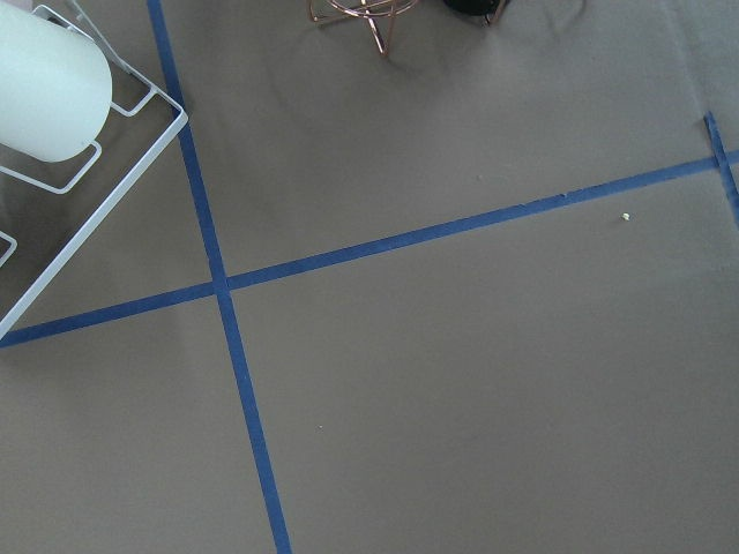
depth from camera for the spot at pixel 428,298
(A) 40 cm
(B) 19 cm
(A)
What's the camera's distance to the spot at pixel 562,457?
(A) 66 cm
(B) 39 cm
(B)
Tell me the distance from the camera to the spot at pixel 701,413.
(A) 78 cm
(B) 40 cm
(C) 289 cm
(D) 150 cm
(B)
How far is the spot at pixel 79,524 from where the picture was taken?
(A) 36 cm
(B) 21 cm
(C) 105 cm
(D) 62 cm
(A)
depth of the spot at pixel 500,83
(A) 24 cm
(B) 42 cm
(B)
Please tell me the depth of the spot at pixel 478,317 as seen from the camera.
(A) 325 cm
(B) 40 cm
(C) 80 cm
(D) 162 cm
(B)
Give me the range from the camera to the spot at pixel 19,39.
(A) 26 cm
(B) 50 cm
(A)
